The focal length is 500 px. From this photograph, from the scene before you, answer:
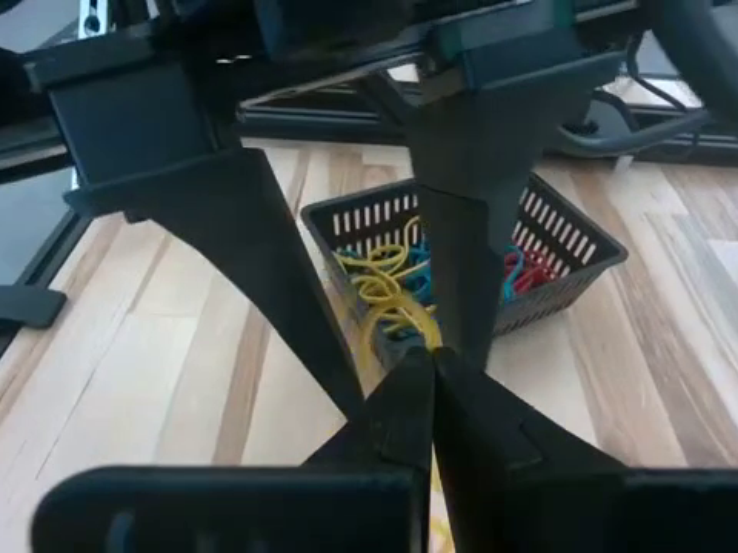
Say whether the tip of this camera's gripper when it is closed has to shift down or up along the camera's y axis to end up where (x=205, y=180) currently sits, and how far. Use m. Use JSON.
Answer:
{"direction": "up", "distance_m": 0.036}

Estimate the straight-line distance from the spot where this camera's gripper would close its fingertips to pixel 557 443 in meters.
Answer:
0.05

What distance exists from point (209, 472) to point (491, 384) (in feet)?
0.19

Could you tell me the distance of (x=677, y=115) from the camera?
1.529ft

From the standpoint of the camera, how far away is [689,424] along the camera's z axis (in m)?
0.26

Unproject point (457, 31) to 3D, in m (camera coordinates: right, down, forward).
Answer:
(0.017, -0.046, 0.093)

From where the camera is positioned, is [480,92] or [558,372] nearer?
[480,92]

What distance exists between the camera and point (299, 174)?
40.5 centimetres

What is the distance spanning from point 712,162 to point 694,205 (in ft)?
0.25

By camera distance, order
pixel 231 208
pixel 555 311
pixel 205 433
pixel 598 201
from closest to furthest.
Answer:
pixel 231 208 → pixel 205 433 → pixel 555 311 → pixel 598 201

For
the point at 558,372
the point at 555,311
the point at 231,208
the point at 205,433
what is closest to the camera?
the point at 231,208

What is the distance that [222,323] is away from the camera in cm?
29.6

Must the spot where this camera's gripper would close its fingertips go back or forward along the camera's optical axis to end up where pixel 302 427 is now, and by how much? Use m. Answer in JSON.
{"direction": "forward", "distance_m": 0.142}

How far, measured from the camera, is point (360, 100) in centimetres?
45.9

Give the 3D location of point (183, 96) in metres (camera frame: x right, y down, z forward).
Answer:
(-0.031, -0.030, 0.084)

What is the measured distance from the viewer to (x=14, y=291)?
0.30 meters

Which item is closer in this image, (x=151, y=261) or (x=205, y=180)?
(x=205, y=180)

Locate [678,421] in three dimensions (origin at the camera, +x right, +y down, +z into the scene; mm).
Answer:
(166, 78, 260)

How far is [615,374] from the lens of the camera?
28.0 cm

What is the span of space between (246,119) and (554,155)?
0.895 feet

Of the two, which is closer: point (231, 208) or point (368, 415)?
point (368, 415)

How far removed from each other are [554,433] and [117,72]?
0.285ft

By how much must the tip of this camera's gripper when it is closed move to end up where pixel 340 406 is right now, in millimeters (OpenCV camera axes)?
(-21, 11, 9)

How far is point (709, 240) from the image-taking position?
0.37 meters

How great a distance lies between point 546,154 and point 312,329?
1.289ft

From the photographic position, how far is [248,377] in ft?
0.89

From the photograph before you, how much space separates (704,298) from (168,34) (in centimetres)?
35.6
